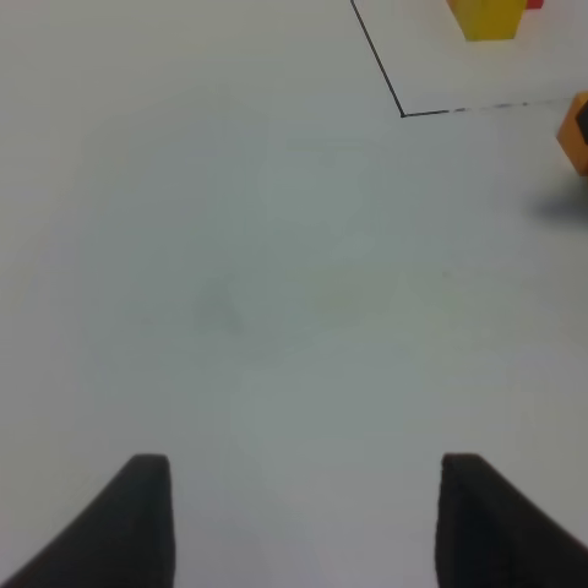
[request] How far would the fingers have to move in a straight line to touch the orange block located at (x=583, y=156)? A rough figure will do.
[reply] 0.44 metres
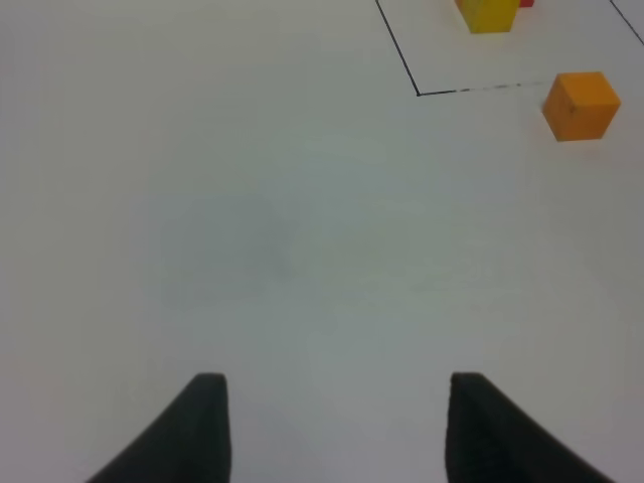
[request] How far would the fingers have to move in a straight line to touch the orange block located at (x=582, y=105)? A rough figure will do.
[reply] 0.44 metres
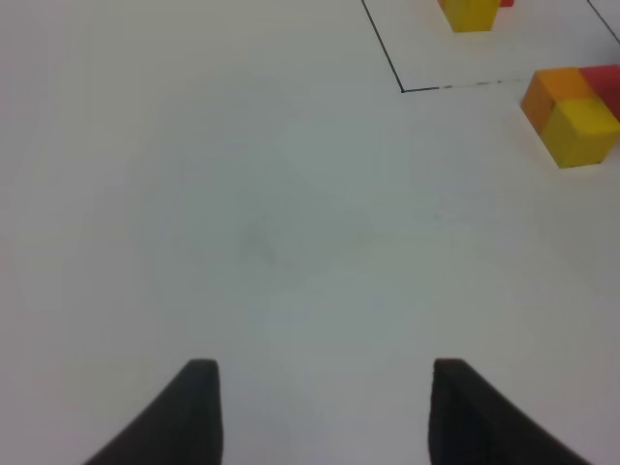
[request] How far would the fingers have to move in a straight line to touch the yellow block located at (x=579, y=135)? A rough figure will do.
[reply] 0.42 metres
